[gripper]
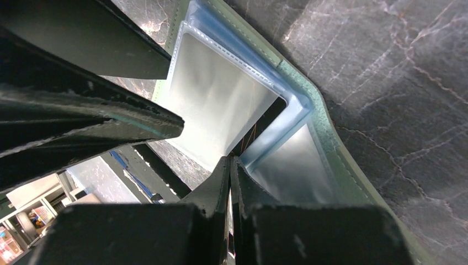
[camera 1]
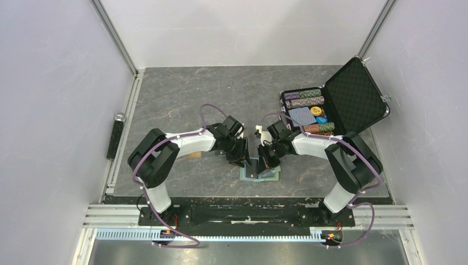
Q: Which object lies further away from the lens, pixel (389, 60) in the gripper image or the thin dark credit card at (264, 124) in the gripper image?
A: thin dark credit card at (264, 124) in the gripper image
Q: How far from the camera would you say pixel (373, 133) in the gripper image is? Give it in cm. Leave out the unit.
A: 9.3
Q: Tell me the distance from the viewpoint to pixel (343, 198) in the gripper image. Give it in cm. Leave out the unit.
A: 11.4
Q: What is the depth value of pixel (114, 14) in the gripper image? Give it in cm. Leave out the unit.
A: 9.4
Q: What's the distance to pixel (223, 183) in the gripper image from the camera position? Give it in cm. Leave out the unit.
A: 9.8
